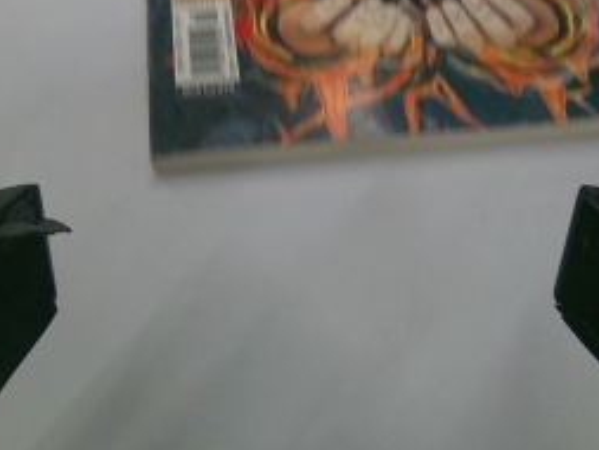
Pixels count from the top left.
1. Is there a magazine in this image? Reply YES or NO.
YES
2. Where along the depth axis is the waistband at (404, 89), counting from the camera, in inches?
The camera can't see the waistband from here.
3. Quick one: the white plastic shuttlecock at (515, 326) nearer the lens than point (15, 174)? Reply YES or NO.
I can't tell, because I don't see any white plastic shuttlecock.
